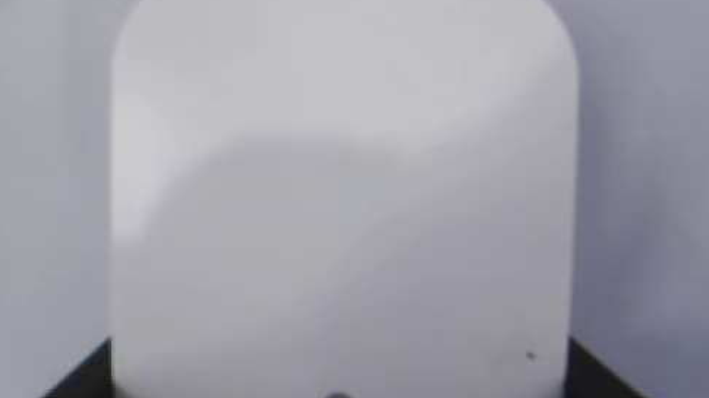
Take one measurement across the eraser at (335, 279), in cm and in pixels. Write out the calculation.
True span ~ 6.1 cm
Edges: (112, 279), (570, 279)
Apparent span = 570 - 112 = 458 px
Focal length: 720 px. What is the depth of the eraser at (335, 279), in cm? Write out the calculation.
Depth = focal length * true span / apparent span = 720 * 6.1 / 458 = 9.6 cm
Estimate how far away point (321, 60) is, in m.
0.093
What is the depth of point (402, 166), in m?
0.094
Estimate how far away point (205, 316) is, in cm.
9.5
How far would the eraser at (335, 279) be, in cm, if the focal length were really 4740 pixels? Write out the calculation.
Depth = focal length * true span / apparent span = 4740 * 6.1 / 458 = 63.1 cm
